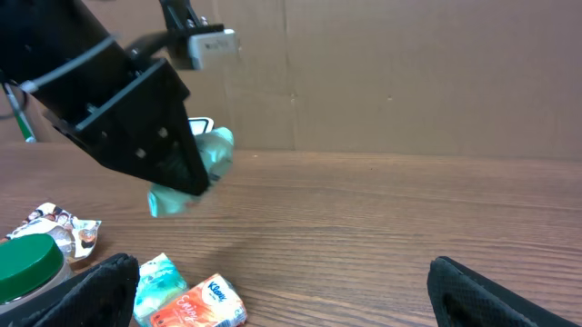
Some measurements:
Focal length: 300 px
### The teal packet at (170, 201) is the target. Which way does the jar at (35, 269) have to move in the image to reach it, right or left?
right

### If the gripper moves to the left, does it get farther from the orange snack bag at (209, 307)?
no

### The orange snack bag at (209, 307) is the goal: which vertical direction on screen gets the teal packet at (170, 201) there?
down

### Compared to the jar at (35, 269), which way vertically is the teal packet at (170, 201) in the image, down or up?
up

